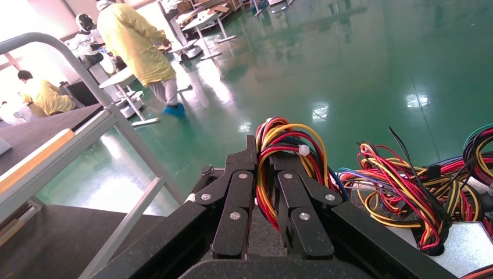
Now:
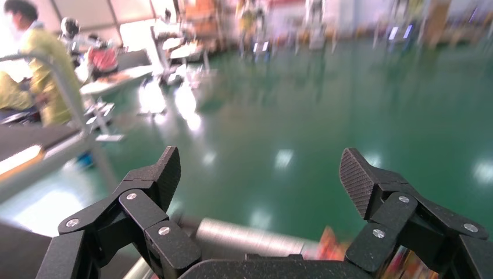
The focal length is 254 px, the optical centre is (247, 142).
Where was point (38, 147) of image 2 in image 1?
[68, 129]
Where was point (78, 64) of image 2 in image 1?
[101, 57]
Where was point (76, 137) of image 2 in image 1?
[101, 113]
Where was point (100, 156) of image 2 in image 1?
[127, 129]
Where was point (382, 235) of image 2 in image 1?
on the gripper
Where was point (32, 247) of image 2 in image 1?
[98, 224]
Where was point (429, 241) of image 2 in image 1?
on the gripper
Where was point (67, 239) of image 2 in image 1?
on the gripper
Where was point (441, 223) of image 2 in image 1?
on the gripper
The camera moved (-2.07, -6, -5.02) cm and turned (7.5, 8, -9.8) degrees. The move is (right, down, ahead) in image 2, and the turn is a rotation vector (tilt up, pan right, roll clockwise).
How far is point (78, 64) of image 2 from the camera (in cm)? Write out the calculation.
Same point in image 1: (101, 57)
Lens distortion: small
Without the rotation = (101, 57) rotated by (-7.5, -8, 9.8) degrees = (73, 59)
Parallax in x = 73 - 78 = -5 px, too small to triangulate
Depth ≈ 369.5 cm
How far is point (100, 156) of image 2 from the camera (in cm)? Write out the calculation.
Same point in image 1: (127, 129)
Lens distortion: small
Without the rotation = (127, 129) rotated by (-7.5, -8, 9.8) degrees = (82, 137)
Parallax in y = 137 - 156 = -19 px
Pixels from centre = 137 - 142 = -5 px
Depth = (focal length · move down - pixels from centre · move ahead) / parallax = (254 · (-6) - (-5) · (-5.02)) / (-19) = (-1524 - 25.1) / (-19) = -1549.1 / (-19) = 81.5 cm
